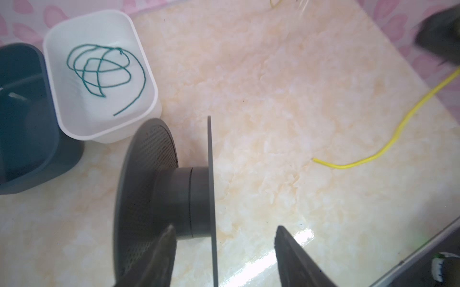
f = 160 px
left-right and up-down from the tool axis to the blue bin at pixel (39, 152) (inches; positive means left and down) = (+13.8, +2.6)
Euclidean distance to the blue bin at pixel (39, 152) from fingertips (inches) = 16.3
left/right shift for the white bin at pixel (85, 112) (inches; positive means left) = +10.8
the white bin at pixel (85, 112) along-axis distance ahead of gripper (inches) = 10.2
